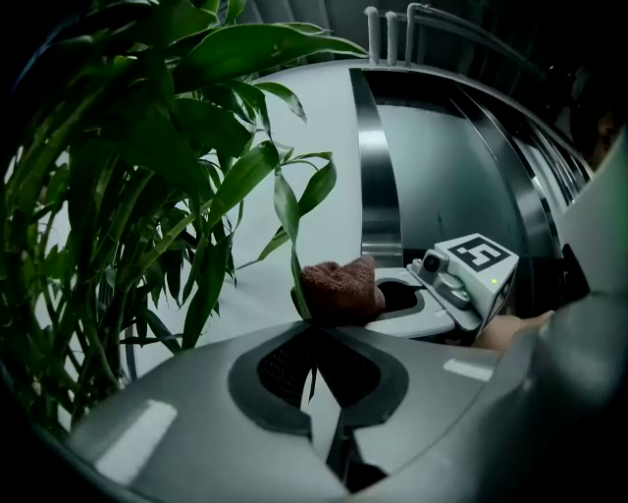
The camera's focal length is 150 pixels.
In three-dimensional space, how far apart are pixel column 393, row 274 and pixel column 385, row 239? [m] 0.140 meters
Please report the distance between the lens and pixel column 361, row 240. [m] 0.292 meters
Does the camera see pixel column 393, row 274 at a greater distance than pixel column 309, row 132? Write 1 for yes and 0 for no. 0
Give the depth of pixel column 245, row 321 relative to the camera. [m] 0.345 meters
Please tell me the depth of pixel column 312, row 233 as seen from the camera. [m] 0.376 meters
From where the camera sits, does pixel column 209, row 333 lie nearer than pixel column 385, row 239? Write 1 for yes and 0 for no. 0
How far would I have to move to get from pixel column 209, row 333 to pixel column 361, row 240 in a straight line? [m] 0.499 meters
